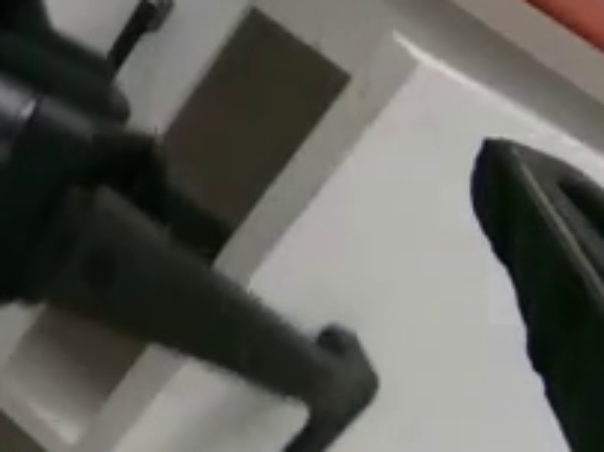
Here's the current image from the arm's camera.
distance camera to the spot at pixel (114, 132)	0.259 m
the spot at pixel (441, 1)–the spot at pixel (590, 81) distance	0.076 m
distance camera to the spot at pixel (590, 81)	0.485 m
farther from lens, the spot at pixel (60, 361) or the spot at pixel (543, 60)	The spot at pixel (60, 361)
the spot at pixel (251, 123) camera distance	0.530 m
